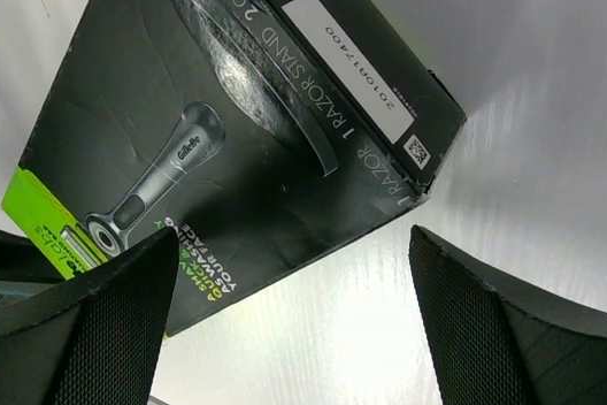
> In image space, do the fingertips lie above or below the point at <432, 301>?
above
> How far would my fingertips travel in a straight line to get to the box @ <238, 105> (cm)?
5.5 cm
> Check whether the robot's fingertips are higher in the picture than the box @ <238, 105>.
no
